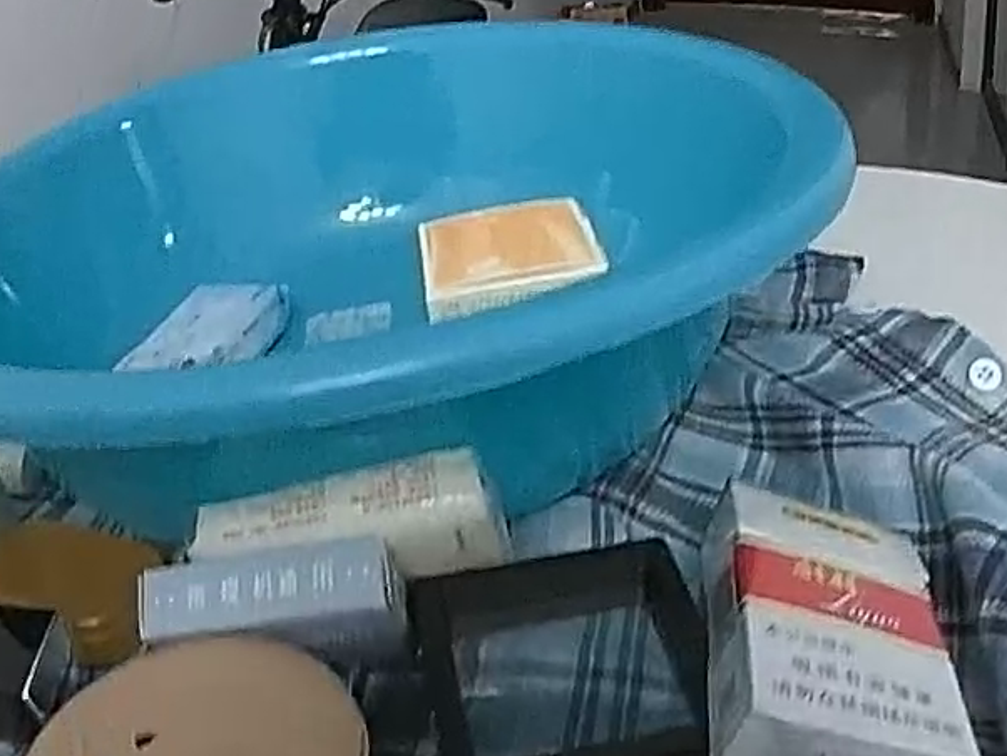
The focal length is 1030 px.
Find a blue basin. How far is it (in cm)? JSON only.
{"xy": [315, 455], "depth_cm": 24.1}
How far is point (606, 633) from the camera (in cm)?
27.1
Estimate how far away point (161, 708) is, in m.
0.211
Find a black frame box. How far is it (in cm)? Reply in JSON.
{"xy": [566, 668], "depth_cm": 26.2}
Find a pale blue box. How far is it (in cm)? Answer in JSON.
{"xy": [208, 323], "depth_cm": 38.6}
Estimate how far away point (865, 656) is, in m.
0.220
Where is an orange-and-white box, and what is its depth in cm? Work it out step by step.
Position in the image: (511, 260)
Edge pixels: (424, 274), (595, 231)
Span in the image = sqrt((595 - 424)^2 + (274 - 231)^2) = 176 px
Actual span ≈ 5.8 cm
Distance = focal length * actual span / span in the image = 1030 * 5.8 / 176 = 33.9 cm
